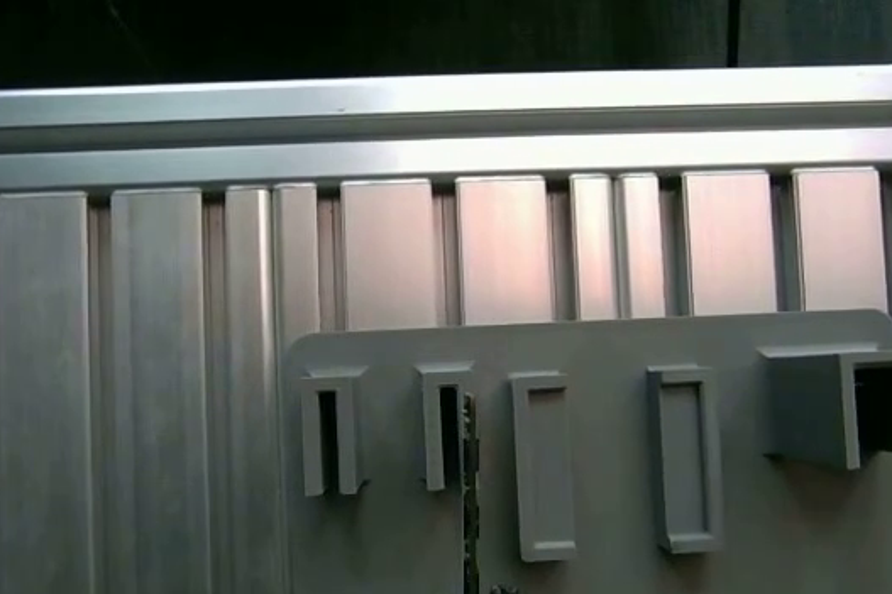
Query: How long do you think the grey rectangular slot holder at (688,489) is?
A. 0.08 metres
B. 0.12 metres
C. 0.06 metres
Result: C
Query: Would the grey rectangular slot holder at (688,489) go between two walls 0.01 metres apart?
A. Yes
B. No
Result: B
Query: Estimate the camera's range to the grey rectangular slot holder at (688,489).
A. 0.41 metres
B. 0.21 metres
Result: B
